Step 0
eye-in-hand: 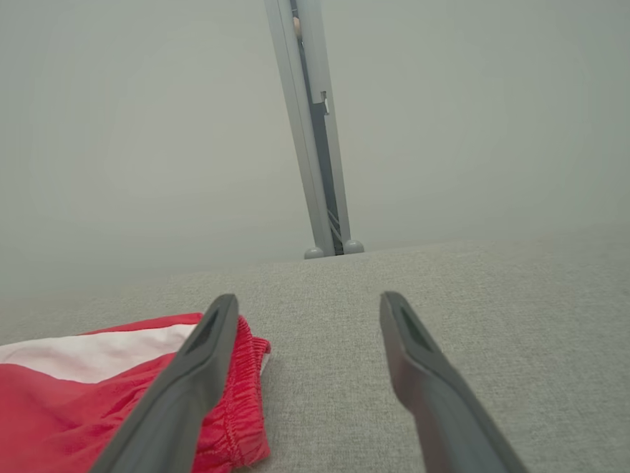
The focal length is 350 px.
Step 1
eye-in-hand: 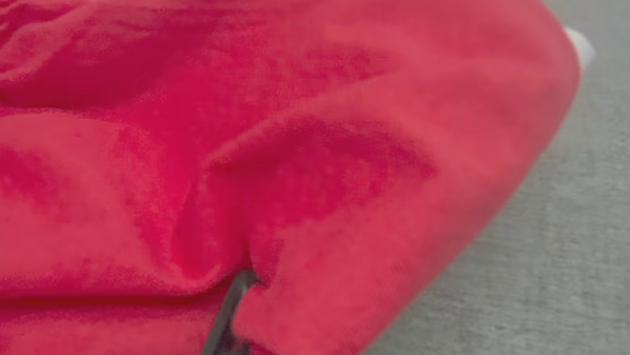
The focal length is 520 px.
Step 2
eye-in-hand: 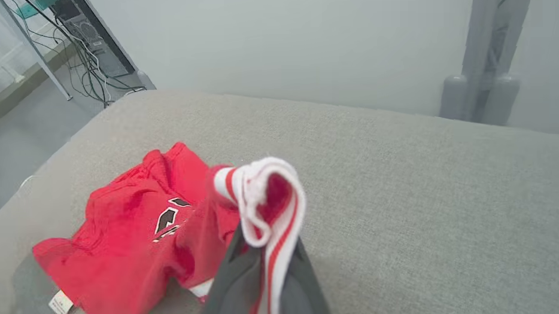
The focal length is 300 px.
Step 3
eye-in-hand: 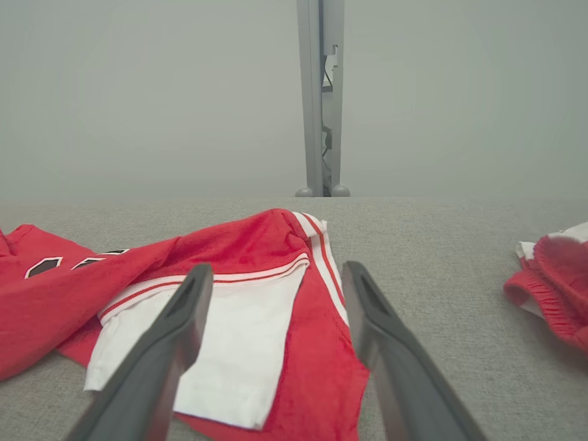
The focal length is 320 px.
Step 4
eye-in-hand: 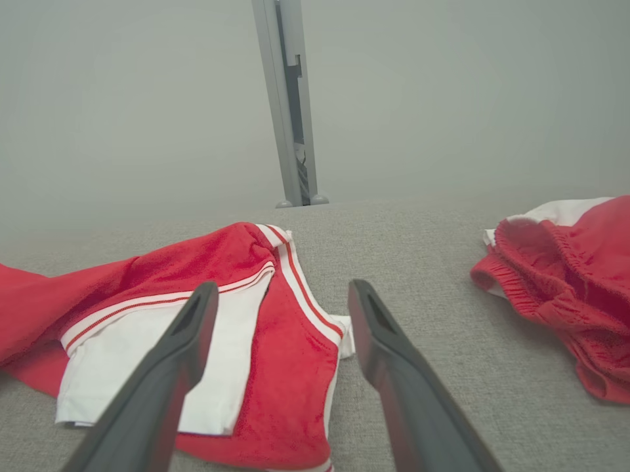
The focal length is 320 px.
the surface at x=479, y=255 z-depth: 279 mm
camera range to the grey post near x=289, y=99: 624 mm
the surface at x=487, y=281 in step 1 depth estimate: 127 mm
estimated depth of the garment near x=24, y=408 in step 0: 190 mm
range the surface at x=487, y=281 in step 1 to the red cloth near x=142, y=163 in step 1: 86 mm
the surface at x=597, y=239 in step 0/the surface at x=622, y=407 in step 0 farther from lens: the surface at x=597, y=239 in step 0
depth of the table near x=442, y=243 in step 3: 299 mm
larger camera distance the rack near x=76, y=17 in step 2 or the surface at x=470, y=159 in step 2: the rack near x=76, y=17 in step 2
